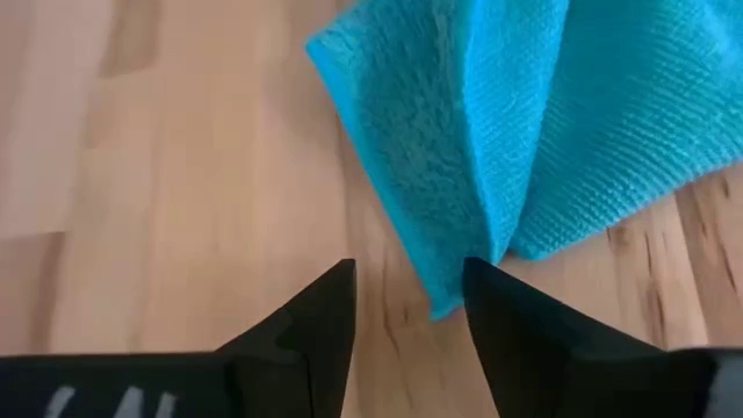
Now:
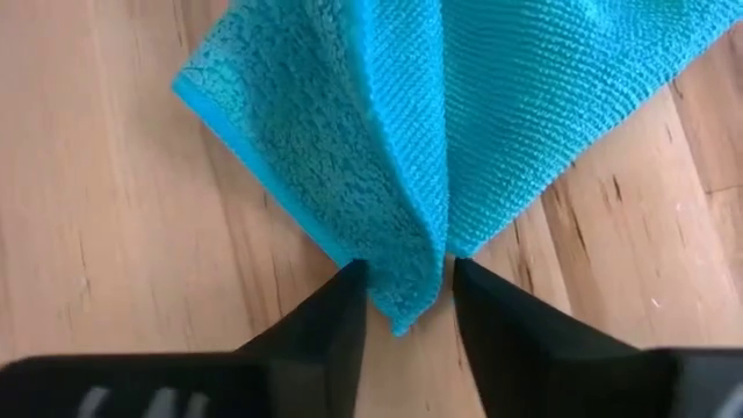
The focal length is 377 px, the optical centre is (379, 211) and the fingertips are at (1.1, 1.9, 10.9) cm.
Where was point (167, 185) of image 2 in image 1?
[296, 165]
